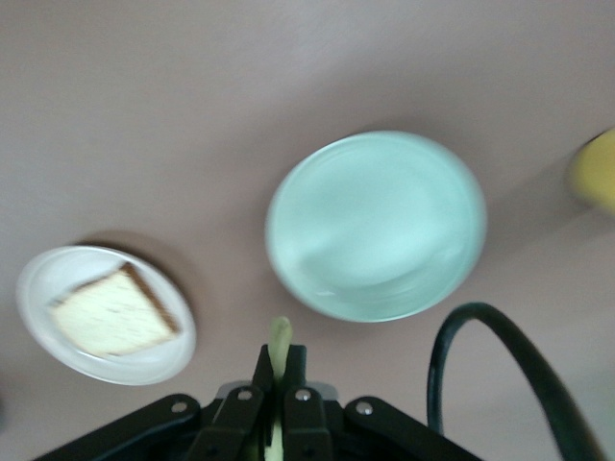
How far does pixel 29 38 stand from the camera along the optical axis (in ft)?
1.066

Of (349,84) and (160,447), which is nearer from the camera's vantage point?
(160,447)

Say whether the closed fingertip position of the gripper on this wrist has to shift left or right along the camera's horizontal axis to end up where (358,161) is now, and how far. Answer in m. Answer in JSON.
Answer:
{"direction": "right", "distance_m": 0.056}

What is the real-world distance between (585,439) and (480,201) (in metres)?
0.291

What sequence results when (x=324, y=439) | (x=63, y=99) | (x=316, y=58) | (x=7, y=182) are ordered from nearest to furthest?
(x=324, y=439) < (x=316, y=58) < (x=63, y=99) < (x=7, y=182)

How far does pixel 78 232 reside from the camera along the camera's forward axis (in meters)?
0.407

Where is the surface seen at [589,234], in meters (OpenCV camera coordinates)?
(0.277, 0.003, 0.365)

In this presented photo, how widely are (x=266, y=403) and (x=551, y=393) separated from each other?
13.3cm

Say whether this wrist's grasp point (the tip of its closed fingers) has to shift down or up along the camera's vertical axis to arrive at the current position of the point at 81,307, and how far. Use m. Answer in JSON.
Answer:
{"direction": "down", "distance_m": 0.028}

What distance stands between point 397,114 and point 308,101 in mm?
79

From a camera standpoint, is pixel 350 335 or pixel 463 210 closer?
pixel 463 210

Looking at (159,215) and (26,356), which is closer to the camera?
(159,215)

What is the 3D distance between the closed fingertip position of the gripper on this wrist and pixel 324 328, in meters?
0.281

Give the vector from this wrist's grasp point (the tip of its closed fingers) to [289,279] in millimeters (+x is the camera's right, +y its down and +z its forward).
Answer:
(-10, -11, 223)

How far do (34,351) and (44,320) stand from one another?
9.0cm

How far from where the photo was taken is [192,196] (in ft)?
1.240

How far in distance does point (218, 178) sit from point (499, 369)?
15.60 inches

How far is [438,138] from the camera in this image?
0.336 meters

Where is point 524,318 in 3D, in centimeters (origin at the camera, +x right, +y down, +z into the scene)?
(24.0, 9.7, 41.3)

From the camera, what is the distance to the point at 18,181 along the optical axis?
15.19 inches

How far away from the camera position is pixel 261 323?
44.2 centimetres

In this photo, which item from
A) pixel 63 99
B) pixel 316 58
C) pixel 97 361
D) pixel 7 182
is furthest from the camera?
pixel 97 361

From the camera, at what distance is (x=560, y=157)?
33.5 cm

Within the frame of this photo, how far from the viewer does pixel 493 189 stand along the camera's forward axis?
0.352m

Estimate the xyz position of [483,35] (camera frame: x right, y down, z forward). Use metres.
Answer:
(0.141, -0.160, 0.298)

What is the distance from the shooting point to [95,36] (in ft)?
1.050

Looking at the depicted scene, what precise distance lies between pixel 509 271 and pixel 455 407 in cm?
20.9
